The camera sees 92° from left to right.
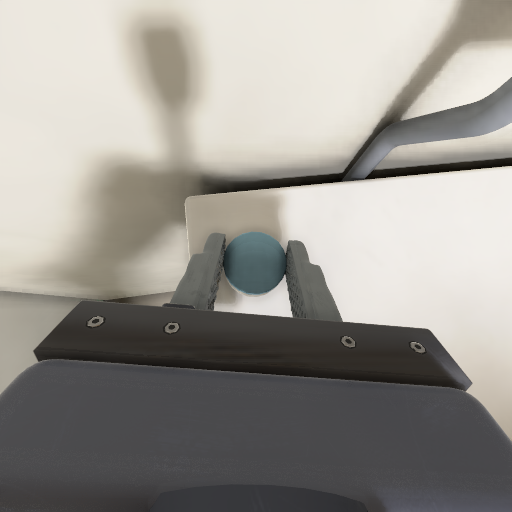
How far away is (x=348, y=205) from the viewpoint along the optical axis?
0.211 metres

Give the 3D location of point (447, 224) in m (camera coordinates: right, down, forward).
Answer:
(0.166, -0.027, 0.214)

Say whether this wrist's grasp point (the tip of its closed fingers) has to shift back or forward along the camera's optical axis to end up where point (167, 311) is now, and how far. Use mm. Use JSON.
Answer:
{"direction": "back", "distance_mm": 89}

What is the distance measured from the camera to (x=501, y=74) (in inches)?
6.02

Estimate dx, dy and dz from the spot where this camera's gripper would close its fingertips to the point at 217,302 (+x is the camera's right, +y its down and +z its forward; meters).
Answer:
(-0.029, 0.039, 0.021)

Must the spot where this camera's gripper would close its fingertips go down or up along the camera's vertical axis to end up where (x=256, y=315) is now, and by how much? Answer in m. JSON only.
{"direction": "down", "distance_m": 0.023}

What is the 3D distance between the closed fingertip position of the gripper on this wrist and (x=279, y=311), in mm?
54

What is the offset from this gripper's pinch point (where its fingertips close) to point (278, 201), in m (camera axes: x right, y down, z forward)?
(0.019, -0.042, 0.043)

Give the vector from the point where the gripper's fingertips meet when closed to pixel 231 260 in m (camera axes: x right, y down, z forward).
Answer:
(-0.015, 0.007, -0.012)

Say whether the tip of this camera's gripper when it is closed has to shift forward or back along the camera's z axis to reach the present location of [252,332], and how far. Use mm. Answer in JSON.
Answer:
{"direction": "back", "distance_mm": 93}

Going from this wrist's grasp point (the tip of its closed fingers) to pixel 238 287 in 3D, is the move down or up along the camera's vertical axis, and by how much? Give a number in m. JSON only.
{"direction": "down", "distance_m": 0.023}

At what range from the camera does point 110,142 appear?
162mm

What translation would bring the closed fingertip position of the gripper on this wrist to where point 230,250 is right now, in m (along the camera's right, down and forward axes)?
(-0.016, 0.001, -0.011)

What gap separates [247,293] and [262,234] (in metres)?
0.038

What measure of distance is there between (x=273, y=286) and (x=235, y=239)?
0.123 ft

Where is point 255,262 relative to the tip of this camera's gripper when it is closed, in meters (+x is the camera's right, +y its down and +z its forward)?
(0.000, 0.008, -0.012)

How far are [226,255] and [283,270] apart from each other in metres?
0.036

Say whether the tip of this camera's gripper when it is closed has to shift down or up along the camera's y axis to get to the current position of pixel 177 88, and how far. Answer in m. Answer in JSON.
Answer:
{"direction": "up", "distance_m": 0.085}

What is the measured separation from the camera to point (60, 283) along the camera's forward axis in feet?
1.849

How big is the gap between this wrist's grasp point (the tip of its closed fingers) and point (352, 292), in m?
0.088
